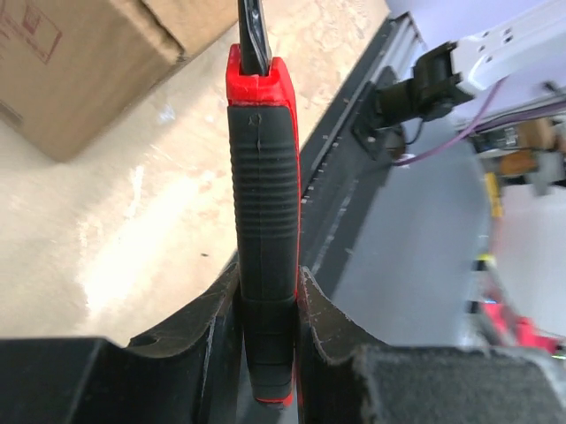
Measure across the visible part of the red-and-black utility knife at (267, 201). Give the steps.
Real size ≈ 1.7 cm
Endpoints: (235, 204), (299, 200)
Size in the image = √((299 - 235)² + (204 - 200)²) = 64 px
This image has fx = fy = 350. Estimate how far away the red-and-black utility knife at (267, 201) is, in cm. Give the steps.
Depth = focal length · real size / size in the image = 350 · 1.7 / 64 = 9.3 cm
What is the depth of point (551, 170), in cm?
113.7
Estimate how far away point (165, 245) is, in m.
0.310
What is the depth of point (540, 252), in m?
2.405
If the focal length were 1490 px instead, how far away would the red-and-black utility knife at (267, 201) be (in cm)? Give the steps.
Depth = focal length · real size / size in the image = 1490 · 1.7 / 64 = 39.6 cm
